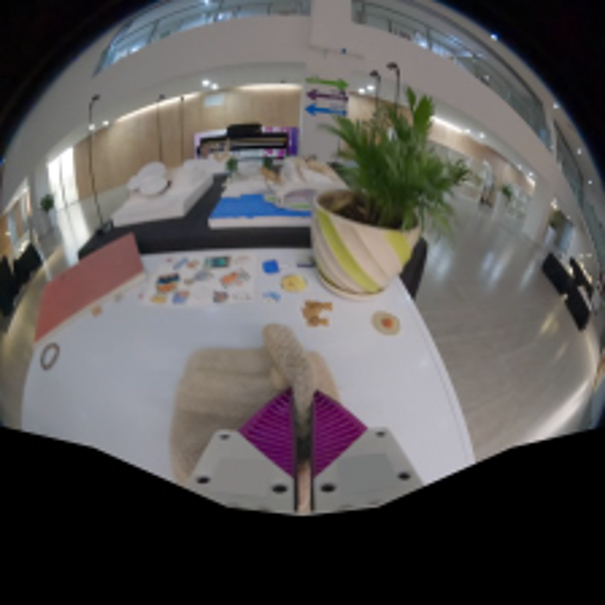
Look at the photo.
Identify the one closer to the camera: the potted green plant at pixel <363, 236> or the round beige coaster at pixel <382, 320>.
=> potted green plant
